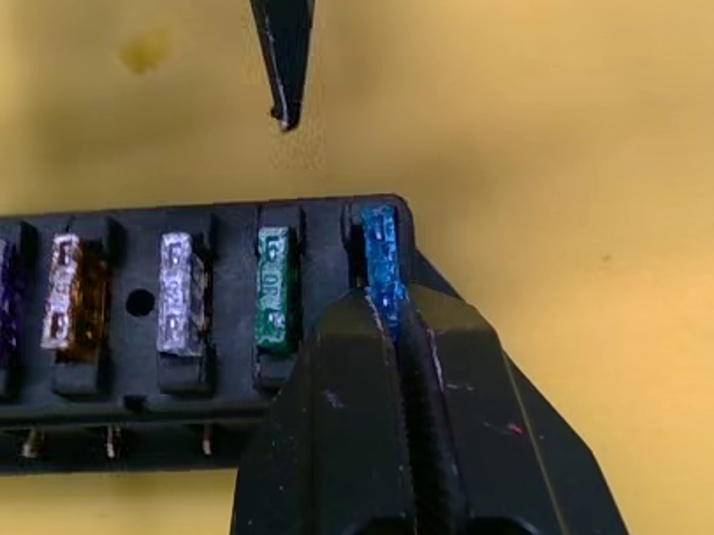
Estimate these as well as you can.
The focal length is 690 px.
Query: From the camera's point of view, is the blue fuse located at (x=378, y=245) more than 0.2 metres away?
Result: No.
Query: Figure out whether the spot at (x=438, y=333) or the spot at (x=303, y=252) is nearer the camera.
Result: It looks like the spot at (x=438, y=333) is nearer.
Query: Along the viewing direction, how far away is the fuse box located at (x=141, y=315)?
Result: That's 0.111 metres.
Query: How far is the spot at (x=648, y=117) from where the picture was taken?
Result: Its depth is about 0.149 metres.
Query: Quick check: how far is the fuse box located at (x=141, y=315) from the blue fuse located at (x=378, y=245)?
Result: I'd say 0.040 metres.
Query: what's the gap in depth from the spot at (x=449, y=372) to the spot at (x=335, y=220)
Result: It's 0.043 metres farther away.
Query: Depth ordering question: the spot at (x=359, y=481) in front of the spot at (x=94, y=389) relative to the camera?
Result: Yes.
